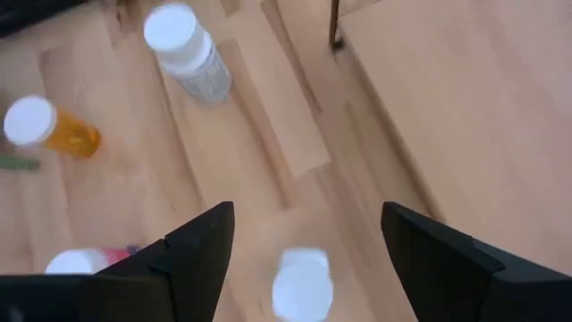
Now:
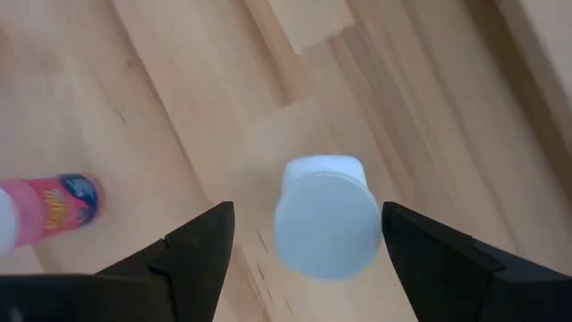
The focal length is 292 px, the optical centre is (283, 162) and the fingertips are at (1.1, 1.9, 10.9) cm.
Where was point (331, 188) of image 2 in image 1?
[307, 269]
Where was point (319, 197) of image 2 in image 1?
[300, 274]
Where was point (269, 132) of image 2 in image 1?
[272, 228]
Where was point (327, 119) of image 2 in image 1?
[311, 222]
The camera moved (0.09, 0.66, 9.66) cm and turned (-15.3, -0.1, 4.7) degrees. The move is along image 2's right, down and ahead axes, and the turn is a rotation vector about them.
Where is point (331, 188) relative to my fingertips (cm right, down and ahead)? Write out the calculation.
Same point in image 1: (307, 269)
Lens distortion: small, but the shift is too small to rely on once the turn is undone
Estimated depth ≈ 10.3 cm
Right of the camera = (x - centre x) * depth / focal length = (331 - 283) * 10.3 / 292 = 1.7 cm
Down from the camera = (y - centre y) * depth / focal length = (188 - 162) * 10.3 / 292 = 0.9 cm
Offset = (right, down, depth) - fingertips = (1.7, 0.9, 10.3) - (1.1, 1.9, 10.9) = (0.6, -1.0, -0.6) cm
Would closing now pinch that exact spot? maybe
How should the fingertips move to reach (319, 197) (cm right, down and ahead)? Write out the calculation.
Same point in image 1: (300, 274)
Lens distortion: small, but the shift is too small to rely on once the turn is undone
Estimated depth ≈ 10.4 cm
Right of the camera = (x - centre x) * depth / focal length = (319 - 283) * 10.4 / 292 = 1.3 cm
Down from the camera = (y - centre y) * depth / focal length = (197 - 162) * 10.4 / 292 = 1.2 cm
Offset = (right, down, depth) - fingertips = (1.3, 1.2, 10.4) - (1.1, 1.9, 10.9) = (0.2, -0.7, -0.5) cm
Would closing now pinch that exact spot? yes
